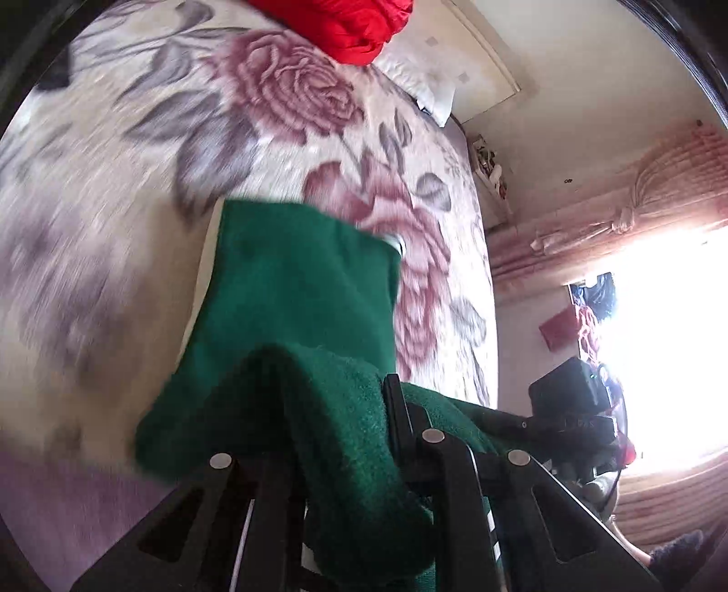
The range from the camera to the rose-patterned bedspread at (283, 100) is 0.442 meters.
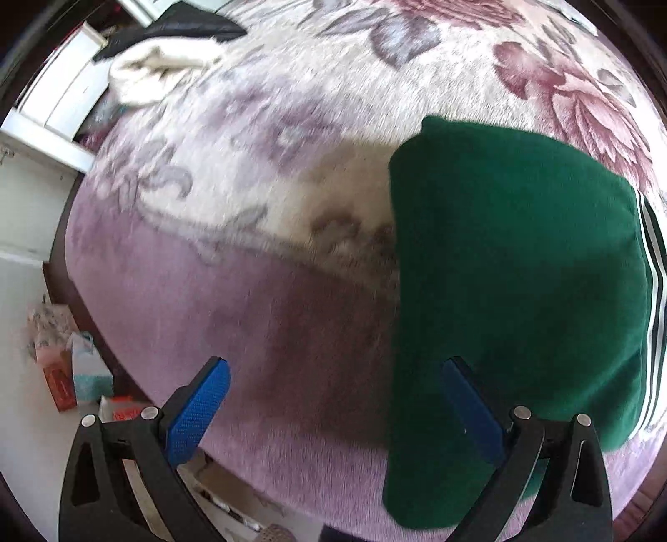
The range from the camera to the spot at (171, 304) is 0.282 meters.
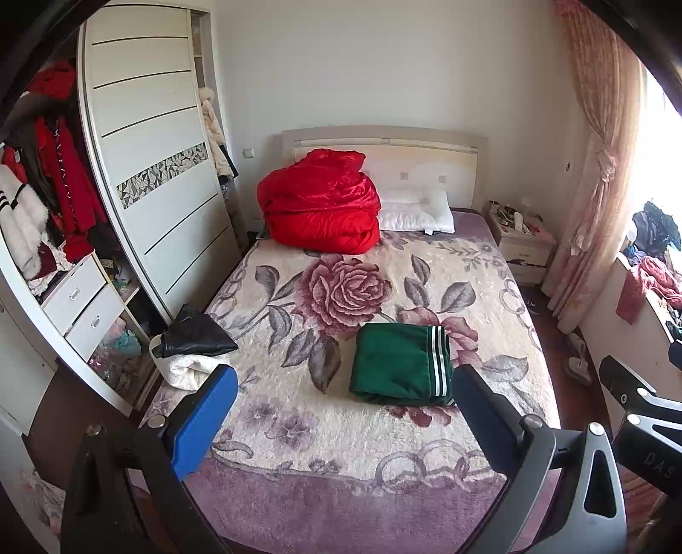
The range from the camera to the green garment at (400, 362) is 0.764 meters.
